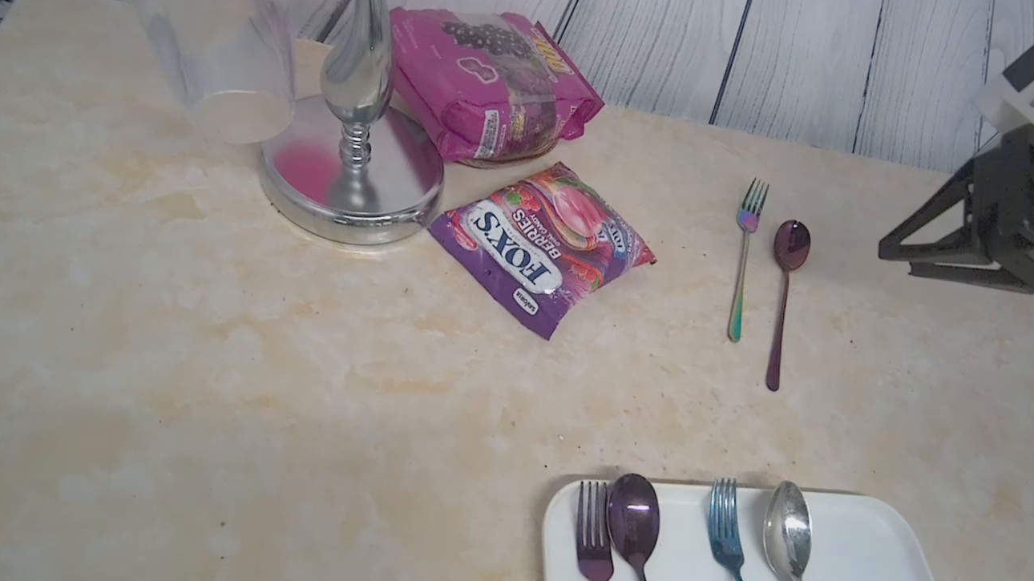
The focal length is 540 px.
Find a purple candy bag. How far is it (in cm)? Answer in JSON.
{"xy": [494, 89], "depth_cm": 42.9}
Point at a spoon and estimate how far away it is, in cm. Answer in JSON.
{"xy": [793, 239], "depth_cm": 53.2}
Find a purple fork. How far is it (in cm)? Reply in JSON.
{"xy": [595, 559], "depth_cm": 33.2}
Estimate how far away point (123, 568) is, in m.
0.27
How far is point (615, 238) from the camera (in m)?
0.44
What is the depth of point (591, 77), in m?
0.61
